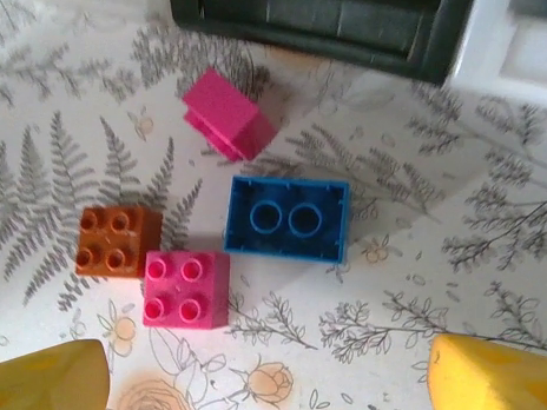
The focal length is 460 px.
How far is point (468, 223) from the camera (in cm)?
18.6
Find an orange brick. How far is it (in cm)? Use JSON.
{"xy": [116, 239], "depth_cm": 20.3}
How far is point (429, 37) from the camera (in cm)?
16.3
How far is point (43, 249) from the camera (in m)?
0.235
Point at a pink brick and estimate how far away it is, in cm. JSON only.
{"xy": [186, 283], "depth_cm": 19.1}
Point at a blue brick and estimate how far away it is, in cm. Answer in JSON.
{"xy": [278, 216], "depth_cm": 18.7}
